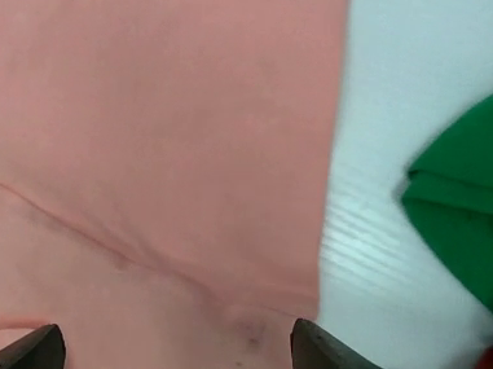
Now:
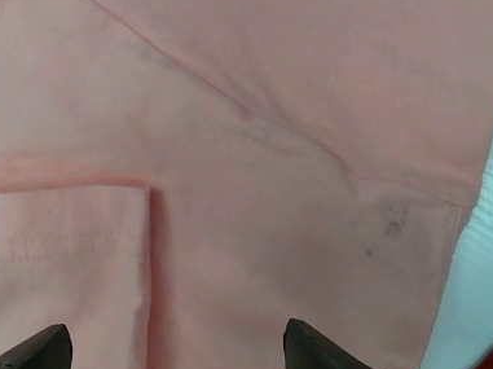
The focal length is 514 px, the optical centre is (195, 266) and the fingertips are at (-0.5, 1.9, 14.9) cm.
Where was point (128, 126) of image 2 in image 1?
[24, 276]
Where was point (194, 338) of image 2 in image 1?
out of view
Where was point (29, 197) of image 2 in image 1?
out of view
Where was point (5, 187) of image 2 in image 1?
out of view
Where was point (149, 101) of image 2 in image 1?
[40, 254]
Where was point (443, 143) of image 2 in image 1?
[284, 268]
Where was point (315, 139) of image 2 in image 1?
[183, 274]
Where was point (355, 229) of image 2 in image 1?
[224, 346]
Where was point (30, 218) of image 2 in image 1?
out of view
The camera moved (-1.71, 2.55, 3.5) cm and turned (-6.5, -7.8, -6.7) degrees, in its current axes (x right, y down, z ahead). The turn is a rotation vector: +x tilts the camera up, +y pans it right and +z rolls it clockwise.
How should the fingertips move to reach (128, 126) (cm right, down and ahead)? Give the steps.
Match in image 1: (24, 276)
Lens distortion: small
Corrected for the turn = (24, 276) rotated by (6.5, 7.8, 6.7) degrees = (101, 203)
Disparity in y = 203 - 126 = 77 px
Pixels from centre = 203 - 266 = -63 px
Depth = (focal length * move down - pixels from centre * move ahead) / disparity = (514 * 2.55 - (-63) * 3.5) / 77 = (1310.7 - (-220.5)) / 77 = 1531.2 / 77 = 19.9 cm
Right of the camera = (x - centre x) * depth / focal length = (128 - 195) * 19.9 / 514 = -2.6 cm
Down from the camera = (y - centre y) * depth / focal length = (126 - 266) * 19.9 / 514 = -5.4 cm
Offset = (right, down, depth) - fingertips = (-2.6, -5.4, 19.9) - (-0.5, 1.9, 14.9) = (-2.1, -7.3, 5.0) cm
Would the fingertips close on that exact spot? no
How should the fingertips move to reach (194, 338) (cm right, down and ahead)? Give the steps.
Match in image 1: out of view, so can't triangulate
Depth by eye ≈ 21.7 cm
Right of the camera = (x - centre x) * depth / focal length = (194 - 195) * 21.7 / 514 = 0.0 cm
Down from the camera = (y - centre y) * depth / focal length = (338 - 266) * 21.7 / 514 = 3.0 cm
Offset = (right, down, depth) - fingertips = (0.0, 3.0, 21.7) - (-0.5, 1.9, 14.9) = (0.5, 1.1, 6.8) cm
Would the fingertips close on that exact spot? no
